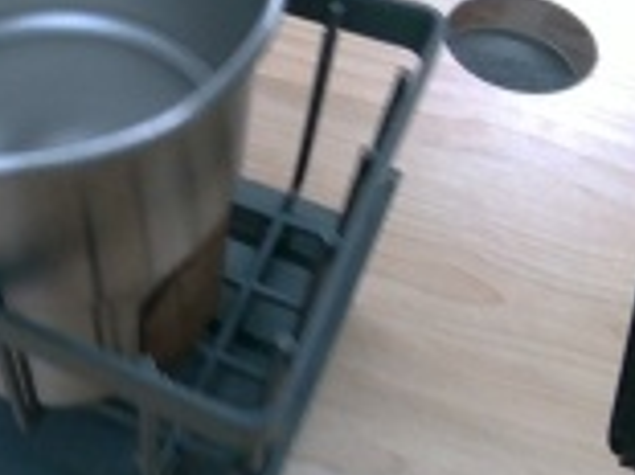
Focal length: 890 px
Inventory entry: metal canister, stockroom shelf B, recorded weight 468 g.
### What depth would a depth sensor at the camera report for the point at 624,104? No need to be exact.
It's 31 centimetres away.

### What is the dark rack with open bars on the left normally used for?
It is normally used for holding or draining items such as kitchenware.

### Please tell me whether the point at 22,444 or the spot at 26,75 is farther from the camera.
The point at 22,444, by depth.

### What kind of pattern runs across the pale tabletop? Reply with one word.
Woodgrain

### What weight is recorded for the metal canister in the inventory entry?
The recorded weight of the metal canister is 468 g.

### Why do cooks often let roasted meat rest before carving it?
Resting lets the juices settle back through the meat so less runs out when it is cut.

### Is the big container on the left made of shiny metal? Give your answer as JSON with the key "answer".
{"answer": "yes"}

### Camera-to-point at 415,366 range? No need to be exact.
Its depth is about 25 centimetres.

